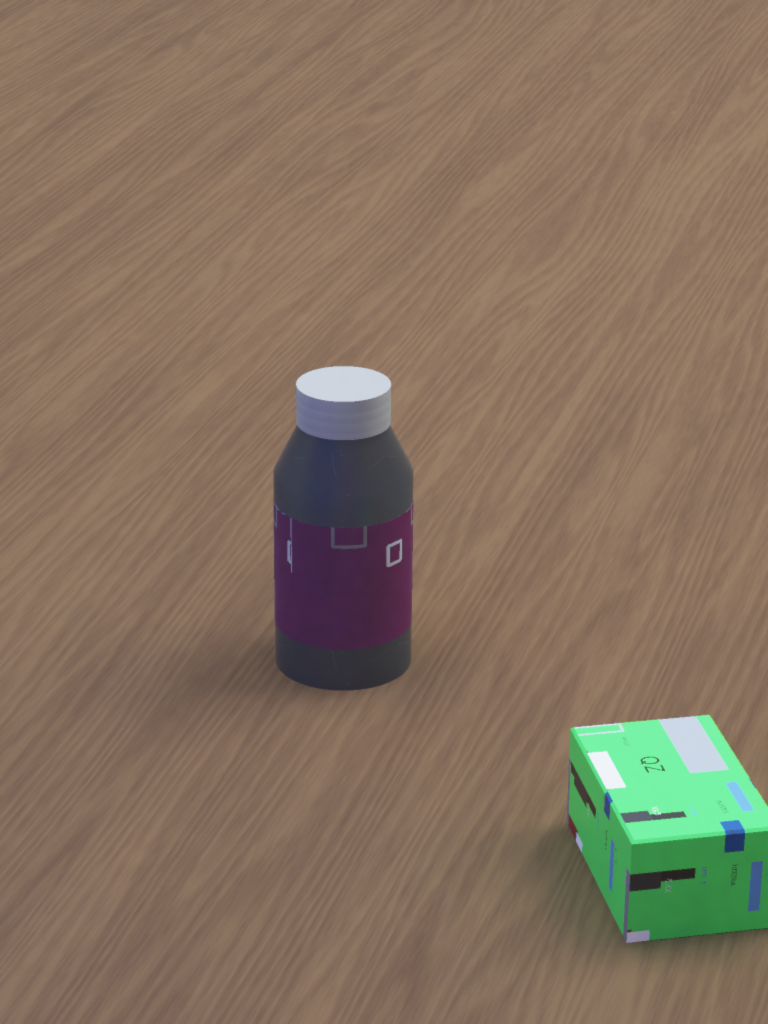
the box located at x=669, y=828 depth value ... 0.730 metres
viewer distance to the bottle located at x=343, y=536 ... 0.847 metres
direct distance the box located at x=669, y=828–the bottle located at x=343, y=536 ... 0.167 metres
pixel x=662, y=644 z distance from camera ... 0.901 metres
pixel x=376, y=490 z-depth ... 0.844 metres
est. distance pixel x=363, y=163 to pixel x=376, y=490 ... 0.572 metres
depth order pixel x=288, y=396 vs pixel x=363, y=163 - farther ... pixel x=363, y=163
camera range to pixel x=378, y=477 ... 0.845 metres
